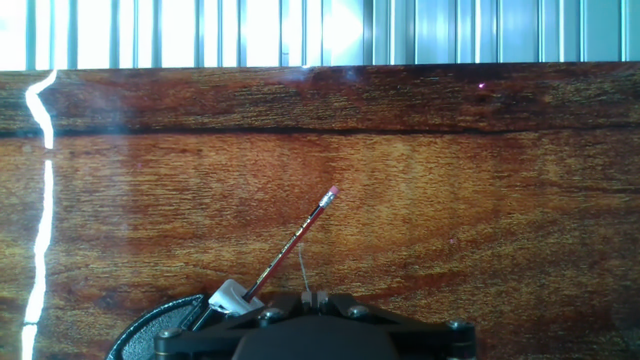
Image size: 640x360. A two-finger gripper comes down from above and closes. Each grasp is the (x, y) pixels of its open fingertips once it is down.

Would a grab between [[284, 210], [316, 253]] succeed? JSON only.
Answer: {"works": true}

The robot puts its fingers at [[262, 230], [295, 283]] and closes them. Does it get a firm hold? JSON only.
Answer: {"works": true}

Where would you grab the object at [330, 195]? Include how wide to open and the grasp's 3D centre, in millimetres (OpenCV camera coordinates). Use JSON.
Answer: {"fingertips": [[271, 239], [294, 266]], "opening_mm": 31, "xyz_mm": [-35, 67, 392]}

